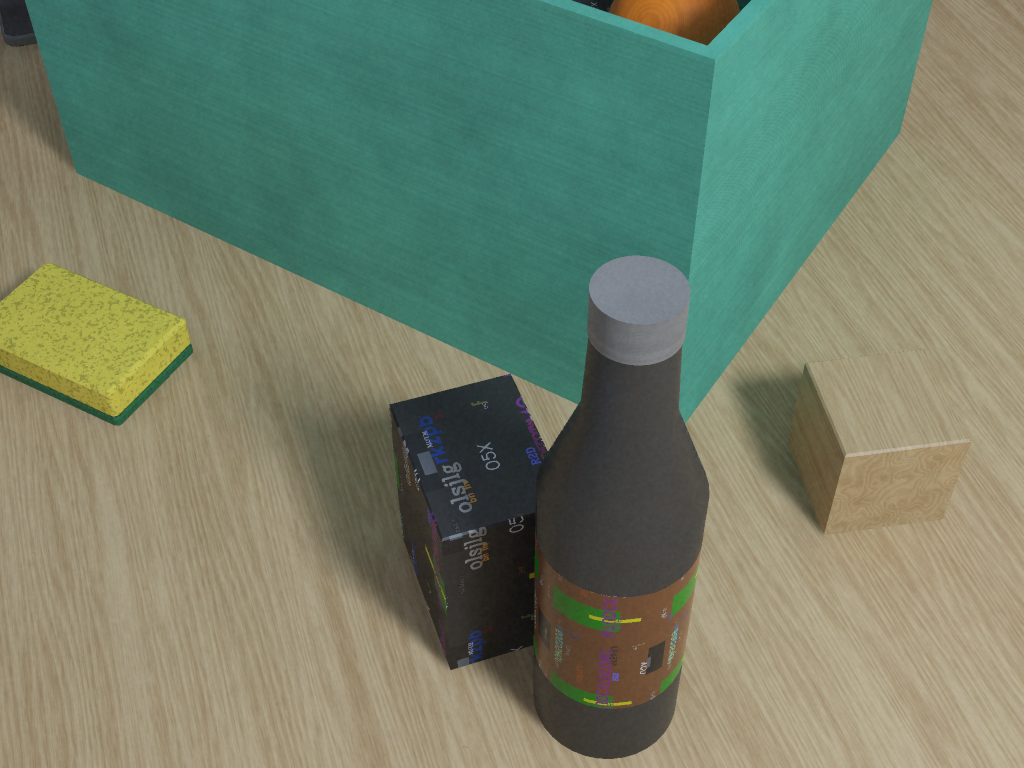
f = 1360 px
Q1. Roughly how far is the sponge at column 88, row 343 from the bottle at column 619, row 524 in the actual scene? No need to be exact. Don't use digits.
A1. three hundred forty-seven millimetres

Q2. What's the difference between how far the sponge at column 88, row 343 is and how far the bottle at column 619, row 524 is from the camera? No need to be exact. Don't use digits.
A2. two hundred thirty-five millimetres

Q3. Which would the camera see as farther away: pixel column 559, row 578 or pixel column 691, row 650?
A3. pixel column 691, row 650

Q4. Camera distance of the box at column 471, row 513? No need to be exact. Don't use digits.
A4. five hundred twenty-one millimetres

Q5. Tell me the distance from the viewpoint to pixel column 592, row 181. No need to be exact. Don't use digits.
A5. five hundred eighty millimetres

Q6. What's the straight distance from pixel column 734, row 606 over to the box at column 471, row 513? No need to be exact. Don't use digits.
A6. one hundred forty-eight millimetres

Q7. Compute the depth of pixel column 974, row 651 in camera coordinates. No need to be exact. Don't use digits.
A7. five hundred eighty-five millimetres

